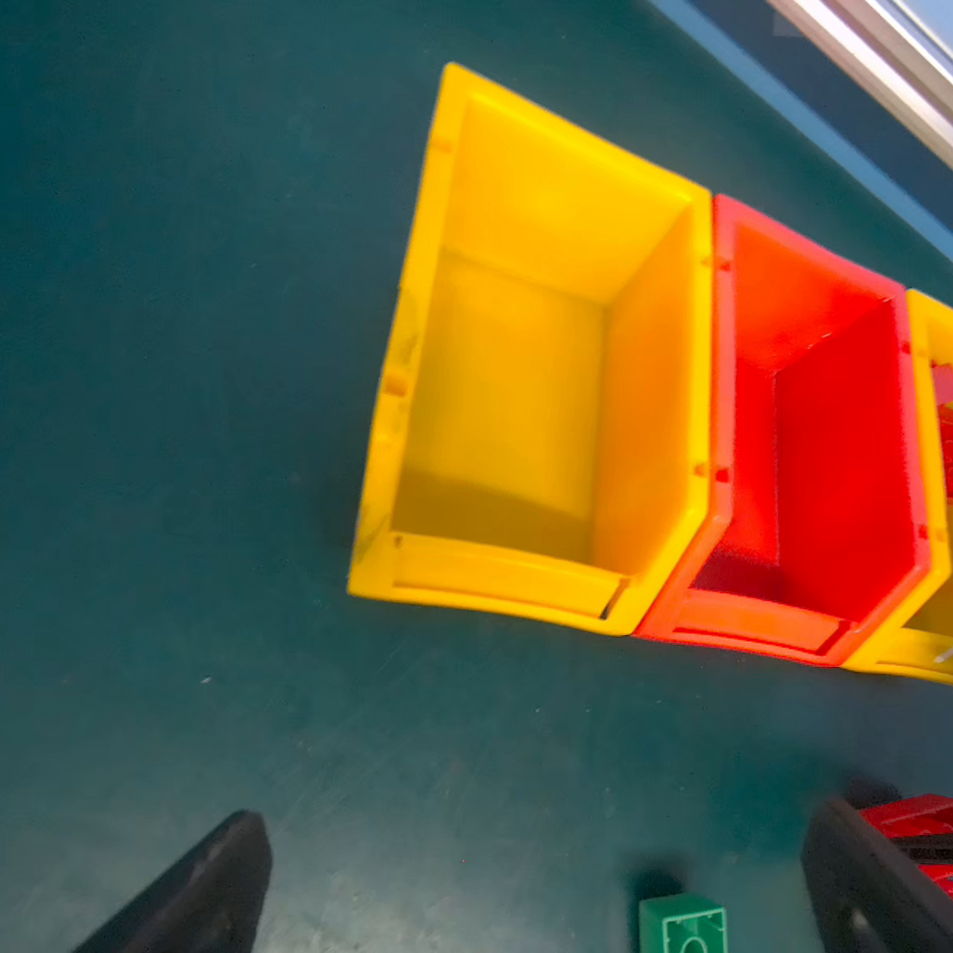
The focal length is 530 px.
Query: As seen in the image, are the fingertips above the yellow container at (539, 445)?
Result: No.
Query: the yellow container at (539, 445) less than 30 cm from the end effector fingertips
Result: Yes.
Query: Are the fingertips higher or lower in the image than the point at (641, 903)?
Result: Higher.
